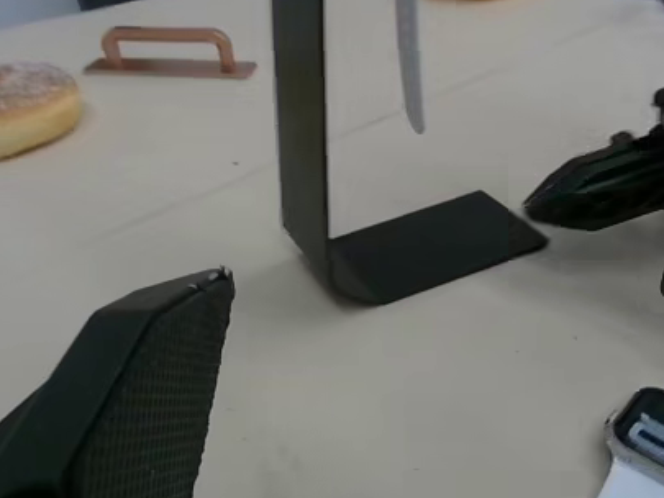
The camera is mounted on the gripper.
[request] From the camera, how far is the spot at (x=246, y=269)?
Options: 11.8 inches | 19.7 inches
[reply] 11.8 inches
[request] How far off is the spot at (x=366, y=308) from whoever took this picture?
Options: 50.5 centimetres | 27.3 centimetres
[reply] 27.3 centimetres
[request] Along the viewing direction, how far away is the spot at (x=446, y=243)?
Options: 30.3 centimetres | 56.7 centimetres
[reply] 30.3 centimetres
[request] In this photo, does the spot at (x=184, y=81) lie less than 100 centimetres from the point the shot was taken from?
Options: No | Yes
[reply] Yes
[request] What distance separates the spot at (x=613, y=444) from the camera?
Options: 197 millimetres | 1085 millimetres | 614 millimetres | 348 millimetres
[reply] 197 millimetres
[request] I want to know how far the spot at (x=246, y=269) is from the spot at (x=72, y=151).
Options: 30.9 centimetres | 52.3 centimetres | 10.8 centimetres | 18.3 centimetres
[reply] 18.3 centimetres
